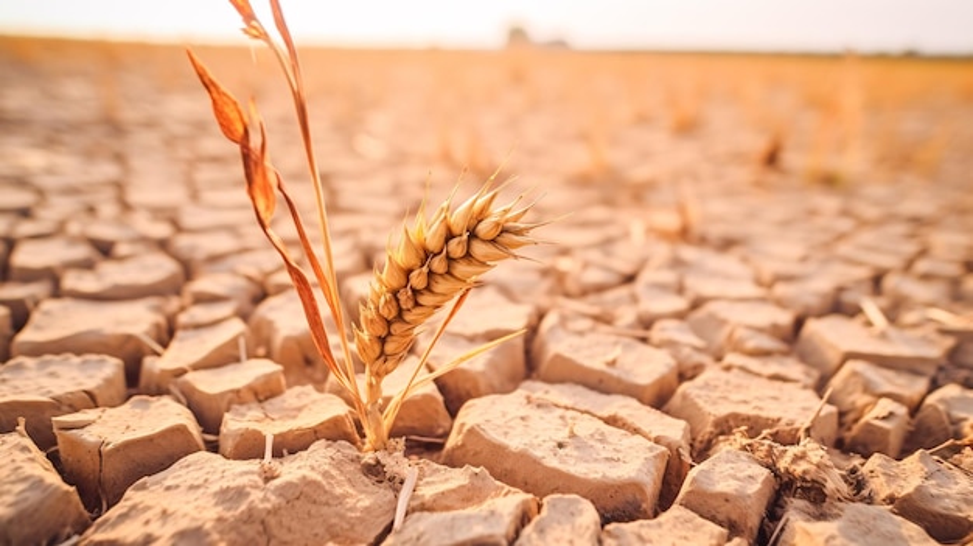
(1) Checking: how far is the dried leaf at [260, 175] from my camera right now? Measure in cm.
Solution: Maybe 24.4 cm.
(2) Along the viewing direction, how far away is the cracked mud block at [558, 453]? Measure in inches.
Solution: The camera is 11.9 in from the cracked mud block at [558, 453].
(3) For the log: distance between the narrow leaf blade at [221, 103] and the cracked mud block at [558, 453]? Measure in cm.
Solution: It comes to 18.6 cm.
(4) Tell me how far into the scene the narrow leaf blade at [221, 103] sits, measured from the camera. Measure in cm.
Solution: Maybe 24.0 cm.
